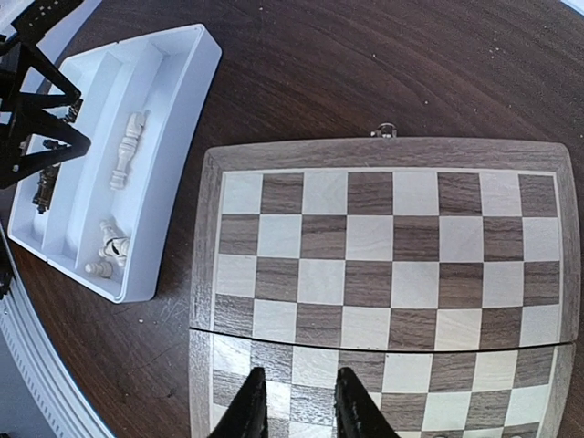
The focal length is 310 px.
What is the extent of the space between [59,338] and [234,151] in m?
0.33

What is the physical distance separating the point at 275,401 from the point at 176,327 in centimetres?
11.2

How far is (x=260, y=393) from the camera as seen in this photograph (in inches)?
3.16

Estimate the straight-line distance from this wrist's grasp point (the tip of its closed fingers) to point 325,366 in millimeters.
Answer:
107

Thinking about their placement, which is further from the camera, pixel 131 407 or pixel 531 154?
pixel 131 407

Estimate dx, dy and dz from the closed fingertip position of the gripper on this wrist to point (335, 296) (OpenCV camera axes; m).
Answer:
(0.023, -0.003, 0.102)

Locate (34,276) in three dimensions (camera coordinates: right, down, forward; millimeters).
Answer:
(-369, 84, 322)

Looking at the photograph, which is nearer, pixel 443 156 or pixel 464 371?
pixel 464 371

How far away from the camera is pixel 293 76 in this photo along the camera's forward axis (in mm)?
261

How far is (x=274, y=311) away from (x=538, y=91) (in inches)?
11.33

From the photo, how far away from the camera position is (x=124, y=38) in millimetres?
352

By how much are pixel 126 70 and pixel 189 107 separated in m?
0.16

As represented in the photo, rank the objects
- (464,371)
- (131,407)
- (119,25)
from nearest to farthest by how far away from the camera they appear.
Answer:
1. (464,371)
2. (131,407)
3. (119,25)

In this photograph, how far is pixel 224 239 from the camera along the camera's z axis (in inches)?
8.75

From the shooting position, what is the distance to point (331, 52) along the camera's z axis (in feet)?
0.84

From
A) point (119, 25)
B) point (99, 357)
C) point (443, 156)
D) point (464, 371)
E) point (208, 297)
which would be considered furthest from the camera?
point (119, 25)

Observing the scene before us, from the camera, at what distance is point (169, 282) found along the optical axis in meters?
0.26

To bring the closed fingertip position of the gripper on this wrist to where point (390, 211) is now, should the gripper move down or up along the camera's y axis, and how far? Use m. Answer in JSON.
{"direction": "up", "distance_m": 0.058}

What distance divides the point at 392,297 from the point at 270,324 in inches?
3.27

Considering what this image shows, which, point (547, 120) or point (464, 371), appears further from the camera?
point (547, 120)

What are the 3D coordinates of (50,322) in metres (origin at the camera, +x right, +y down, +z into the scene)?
(-0.320, 0.138, 0.299)

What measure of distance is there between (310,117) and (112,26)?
399 mm

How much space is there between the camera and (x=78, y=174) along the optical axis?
0.31 meters

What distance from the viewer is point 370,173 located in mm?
203

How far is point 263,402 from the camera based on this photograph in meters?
0.09

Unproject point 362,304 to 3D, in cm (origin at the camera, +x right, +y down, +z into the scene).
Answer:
(4.2, 5.6, 18.9)

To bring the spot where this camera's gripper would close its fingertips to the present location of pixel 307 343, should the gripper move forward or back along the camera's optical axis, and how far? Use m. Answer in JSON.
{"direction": "forward", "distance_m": 0.101}
